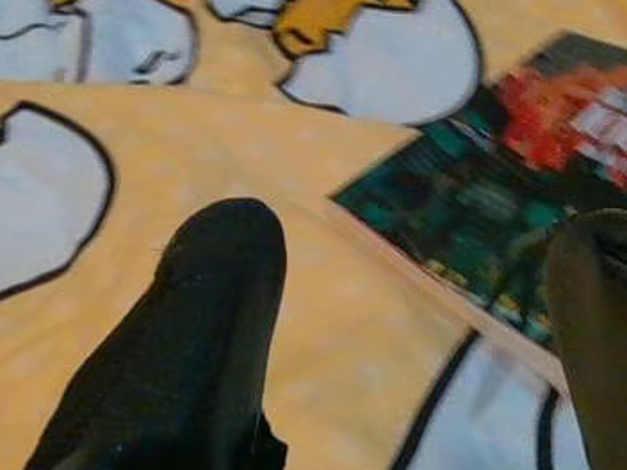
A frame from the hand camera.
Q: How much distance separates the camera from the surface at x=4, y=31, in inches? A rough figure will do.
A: Close to 20 in.
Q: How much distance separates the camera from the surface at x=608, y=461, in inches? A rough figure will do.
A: Close to 3 in.
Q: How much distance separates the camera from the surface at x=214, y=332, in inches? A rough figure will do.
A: Close to 3 in.
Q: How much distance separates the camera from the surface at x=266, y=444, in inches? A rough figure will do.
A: Close to 3 in.
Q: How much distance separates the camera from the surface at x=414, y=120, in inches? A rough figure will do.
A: Close to 15 in.
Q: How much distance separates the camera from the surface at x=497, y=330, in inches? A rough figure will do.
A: Close to 11 in.
